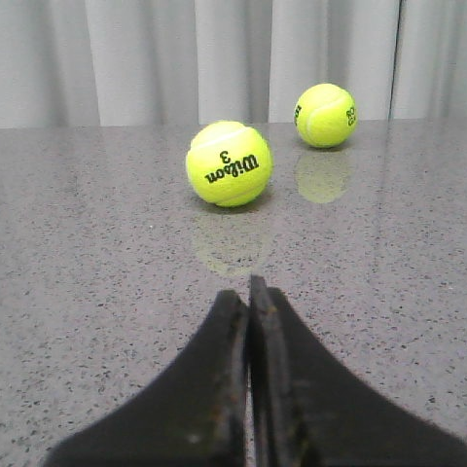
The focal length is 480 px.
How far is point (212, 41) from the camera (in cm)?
61.6
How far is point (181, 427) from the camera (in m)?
0.063
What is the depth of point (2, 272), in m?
0.321
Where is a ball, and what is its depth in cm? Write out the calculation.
Location: (230, 162)
Edges: (189, 149), (269, 178)
Apparent size = sqrt((269 - 189)**2 + (178 - 149)**2) = 85 px
Physical size ~ 6.8 cm
Distance = focal length * physical size / apparent size = 480 * 6.8 / 85 = 38.4 cm
